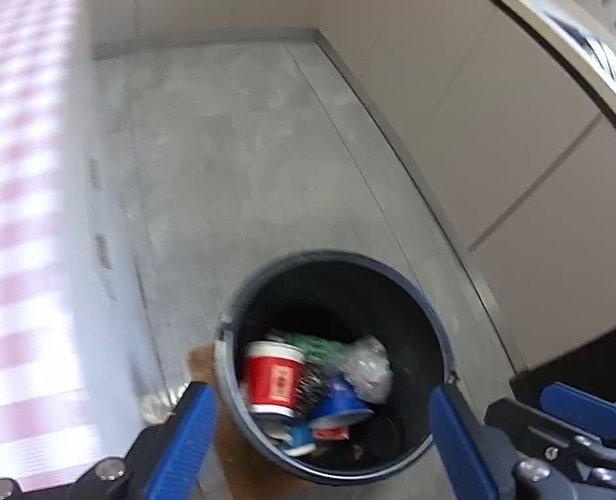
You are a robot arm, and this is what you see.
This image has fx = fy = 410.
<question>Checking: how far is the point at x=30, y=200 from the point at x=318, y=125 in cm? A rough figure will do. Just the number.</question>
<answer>149</answer>
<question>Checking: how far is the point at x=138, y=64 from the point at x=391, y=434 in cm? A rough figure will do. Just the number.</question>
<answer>177</answer>
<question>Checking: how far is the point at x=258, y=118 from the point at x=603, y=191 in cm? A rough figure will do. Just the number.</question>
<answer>122</answer>
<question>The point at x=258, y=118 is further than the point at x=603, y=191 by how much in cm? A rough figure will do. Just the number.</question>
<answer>74</answer>
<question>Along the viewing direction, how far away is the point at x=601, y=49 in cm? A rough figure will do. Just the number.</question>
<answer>87</answer>
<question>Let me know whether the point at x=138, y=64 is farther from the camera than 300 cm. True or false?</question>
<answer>false</answer>
